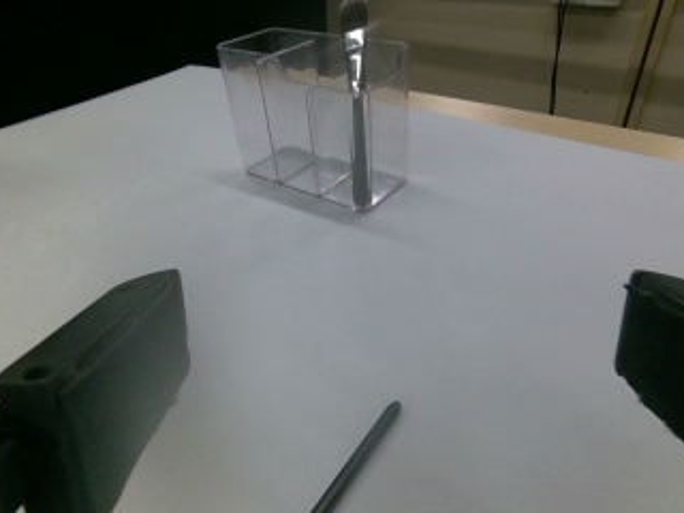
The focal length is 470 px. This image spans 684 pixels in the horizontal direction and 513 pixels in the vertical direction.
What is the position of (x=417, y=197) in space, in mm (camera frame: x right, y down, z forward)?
(56, -43, 336)

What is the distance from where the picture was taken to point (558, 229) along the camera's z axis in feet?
0.955

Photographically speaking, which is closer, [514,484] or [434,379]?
[514,484]

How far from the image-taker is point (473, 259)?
0.275m

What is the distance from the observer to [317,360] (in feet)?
0.739

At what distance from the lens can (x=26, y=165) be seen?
43.7 centimetres

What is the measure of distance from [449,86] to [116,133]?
1.317m

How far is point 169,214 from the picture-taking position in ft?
1.132

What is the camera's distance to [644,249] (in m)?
0.268

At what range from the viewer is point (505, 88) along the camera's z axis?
145.4cm

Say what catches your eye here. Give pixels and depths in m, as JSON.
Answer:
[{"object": "organiser", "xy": [321, 118], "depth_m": 0.300}, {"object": "pen", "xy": [355, 458], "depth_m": 0.181}, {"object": "brush", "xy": [358, 118], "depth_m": 0.284}]

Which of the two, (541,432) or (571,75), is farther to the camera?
(571,75)

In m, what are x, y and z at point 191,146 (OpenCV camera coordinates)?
(-0.142, -0.104, 0.444)

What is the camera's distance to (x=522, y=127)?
0.471 meters

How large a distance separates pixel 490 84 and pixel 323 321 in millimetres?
1447

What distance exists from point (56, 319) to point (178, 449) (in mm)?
123

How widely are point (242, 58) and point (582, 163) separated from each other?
26.7cm
